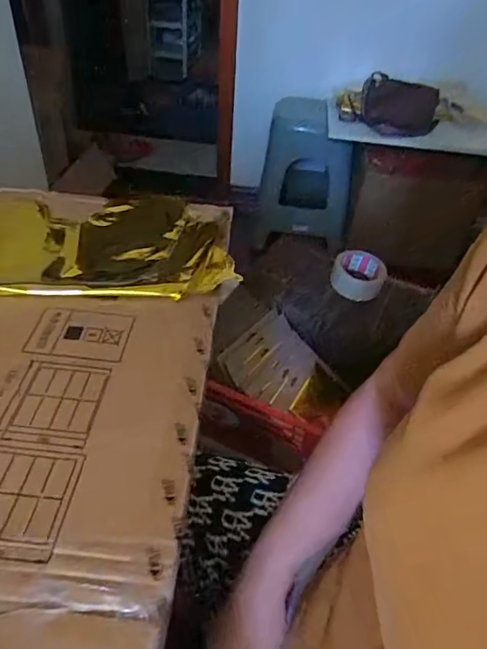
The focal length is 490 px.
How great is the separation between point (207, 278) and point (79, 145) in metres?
0.338

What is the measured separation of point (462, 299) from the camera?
0.921 feet

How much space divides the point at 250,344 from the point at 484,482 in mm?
648

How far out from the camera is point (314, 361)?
3.023 feet

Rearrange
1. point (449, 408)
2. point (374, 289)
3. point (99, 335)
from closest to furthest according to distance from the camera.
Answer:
point (449, 408)
point (99, 335)
point (374, 289)

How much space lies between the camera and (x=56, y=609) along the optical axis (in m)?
0.299

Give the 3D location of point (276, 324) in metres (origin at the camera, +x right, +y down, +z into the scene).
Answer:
(0.061, 0.001, 0.919)

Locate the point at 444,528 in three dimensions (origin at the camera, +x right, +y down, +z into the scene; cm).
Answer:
(9.2, 9.4, 22.6)

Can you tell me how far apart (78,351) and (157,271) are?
141mm

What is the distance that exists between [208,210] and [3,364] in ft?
1.165

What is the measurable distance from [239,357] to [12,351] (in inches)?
17.17

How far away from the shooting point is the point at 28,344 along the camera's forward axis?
463 mm

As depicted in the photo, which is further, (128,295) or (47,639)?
(128,295)

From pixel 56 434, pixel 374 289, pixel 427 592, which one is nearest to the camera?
pixel 427 592

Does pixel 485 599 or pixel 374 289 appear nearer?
pixel 485 599

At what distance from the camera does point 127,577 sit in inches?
12.48

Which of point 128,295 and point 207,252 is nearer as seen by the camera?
point 128,295

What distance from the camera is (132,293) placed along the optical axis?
1.716 feet

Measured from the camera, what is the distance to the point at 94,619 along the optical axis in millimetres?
297

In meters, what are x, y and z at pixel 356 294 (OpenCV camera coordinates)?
(0.221, -0.059, 0.963)

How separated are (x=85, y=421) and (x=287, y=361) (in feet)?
1.745

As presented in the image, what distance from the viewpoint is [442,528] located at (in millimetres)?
227

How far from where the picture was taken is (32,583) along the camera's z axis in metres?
0.308
